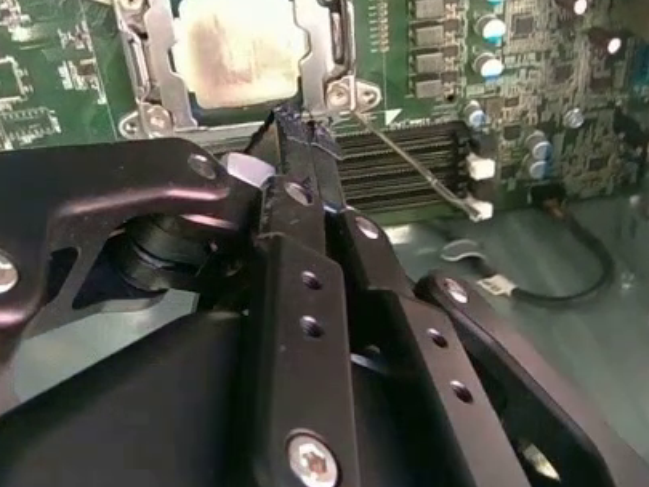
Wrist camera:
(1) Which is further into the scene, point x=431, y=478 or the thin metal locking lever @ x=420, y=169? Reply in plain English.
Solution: It's the thin metal locking lever @ x=420, y=169.
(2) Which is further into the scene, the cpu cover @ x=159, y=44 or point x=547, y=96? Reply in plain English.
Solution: It's point x=547, y=96.
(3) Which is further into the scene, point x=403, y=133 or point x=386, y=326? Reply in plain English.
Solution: It's point x=403, y=133.
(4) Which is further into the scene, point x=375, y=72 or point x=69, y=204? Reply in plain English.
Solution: It's point x=375, y=72.
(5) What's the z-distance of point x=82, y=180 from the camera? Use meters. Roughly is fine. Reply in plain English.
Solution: 0.09 metres, roughly.
